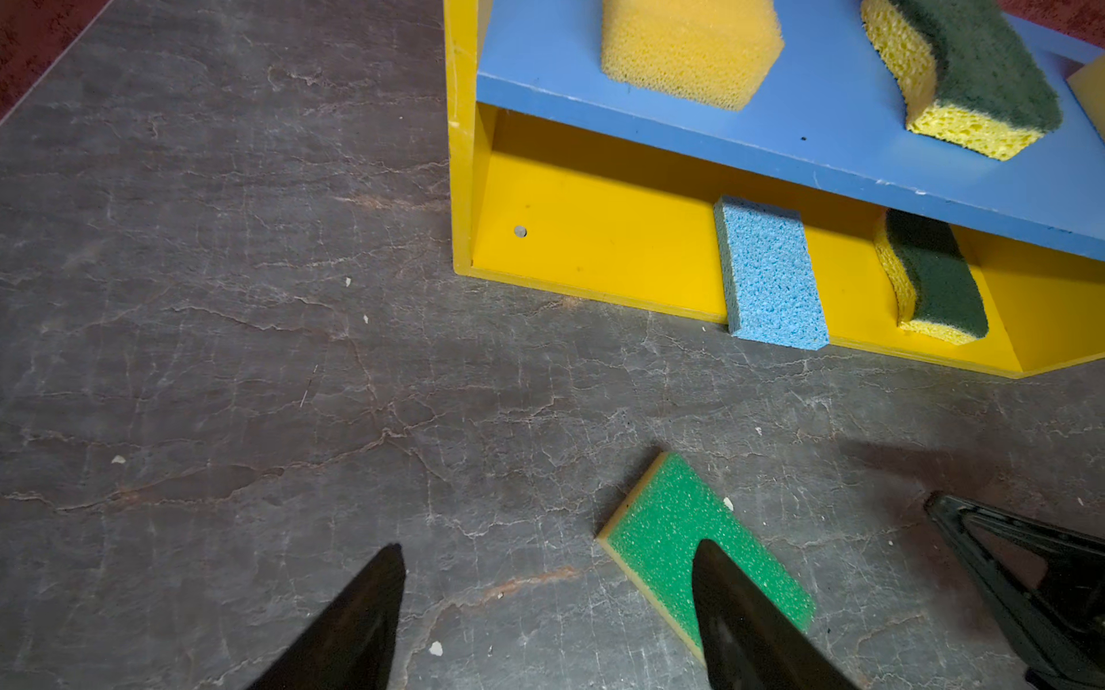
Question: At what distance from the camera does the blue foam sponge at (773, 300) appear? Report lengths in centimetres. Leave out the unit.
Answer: 29.7

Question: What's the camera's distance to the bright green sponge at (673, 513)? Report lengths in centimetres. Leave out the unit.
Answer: 22.9

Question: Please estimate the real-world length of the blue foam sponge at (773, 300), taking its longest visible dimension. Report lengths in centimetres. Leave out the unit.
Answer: 11.9

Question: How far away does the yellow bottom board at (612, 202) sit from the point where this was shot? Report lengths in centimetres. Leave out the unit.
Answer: 31.8

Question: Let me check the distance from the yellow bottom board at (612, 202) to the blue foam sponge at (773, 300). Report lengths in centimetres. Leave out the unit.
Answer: 14.4

